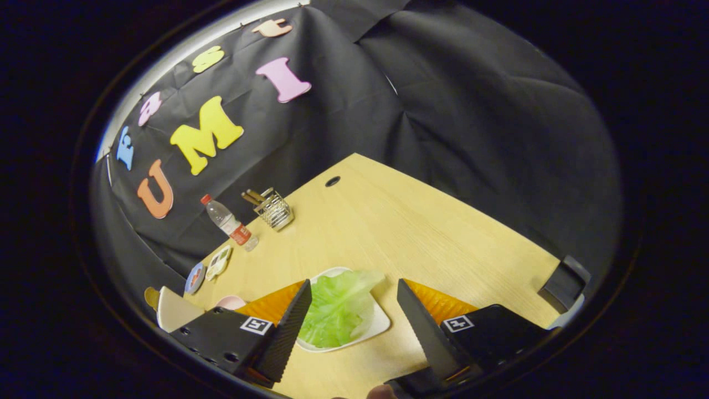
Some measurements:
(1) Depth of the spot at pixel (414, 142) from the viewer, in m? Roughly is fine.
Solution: 0.87 meters.
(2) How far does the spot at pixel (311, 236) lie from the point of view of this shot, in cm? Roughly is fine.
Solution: 36 centimeters.
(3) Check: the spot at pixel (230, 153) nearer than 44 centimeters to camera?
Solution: No.
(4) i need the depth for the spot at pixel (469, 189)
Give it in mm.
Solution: 712 millimeters.
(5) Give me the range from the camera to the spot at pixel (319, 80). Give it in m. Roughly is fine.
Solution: 0.66 meters.
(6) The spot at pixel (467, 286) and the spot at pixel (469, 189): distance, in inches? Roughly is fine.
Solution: 28 inches.
